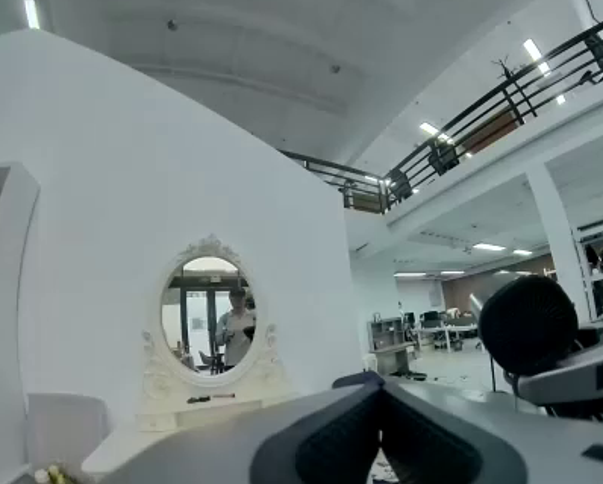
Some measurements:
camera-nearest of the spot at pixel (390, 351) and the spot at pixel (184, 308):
The spot at pixel (184, 308)
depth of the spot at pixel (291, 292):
4 feet
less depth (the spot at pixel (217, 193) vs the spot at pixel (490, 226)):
The spot at pixel (217, 193)
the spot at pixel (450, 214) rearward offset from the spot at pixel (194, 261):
5 feet
